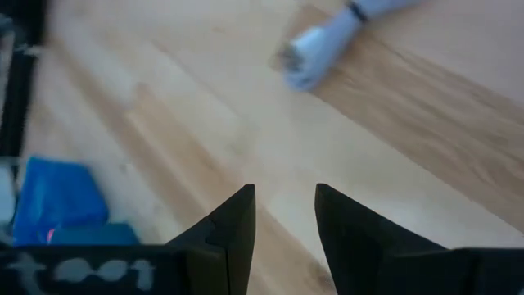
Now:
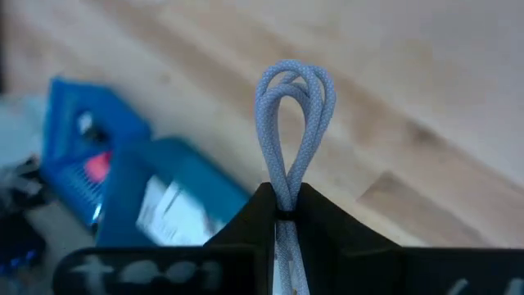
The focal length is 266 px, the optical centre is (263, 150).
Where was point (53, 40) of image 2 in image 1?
[57, 119]
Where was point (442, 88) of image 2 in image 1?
hidden
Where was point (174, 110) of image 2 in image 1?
[126, 197]
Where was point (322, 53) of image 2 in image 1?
[237, 171]
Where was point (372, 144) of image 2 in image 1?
[279, 275]
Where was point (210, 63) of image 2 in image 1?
[154, 161]
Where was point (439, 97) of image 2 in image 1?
hidden
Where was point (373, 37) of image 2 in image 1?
[279, 165]
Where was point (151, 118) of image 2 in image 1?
[109, 200]
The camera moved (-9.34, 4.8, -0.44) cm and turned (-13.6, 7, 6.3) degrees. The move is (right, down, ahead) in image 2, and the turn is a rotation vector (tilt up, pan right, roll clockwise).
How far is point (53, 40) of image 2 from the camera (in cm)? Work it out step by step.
In image 1: (57, 119)
Lens distortion: small
Corrected for the turn = (57, 119) rotated by (13.6, -7, -6.3) degrees = (-20, 74)
Shift in x = -20 - 53 = -73 px
Pixels from centre = -20 - 263 = -283 px
Depth = (focal length · move right - pixels from centre · move ahead) / shift = (266 · (-9.34) - (-283) · (-0.44)) / (-73) = (-2484.44 - 124.52) / (-73) = -2608.96 / (-73) = 35.7 cm
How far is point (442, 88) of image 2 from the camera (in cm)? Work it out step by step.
In image 1: hidden, so can't triangulate
Depth ≈ 18.3 cm
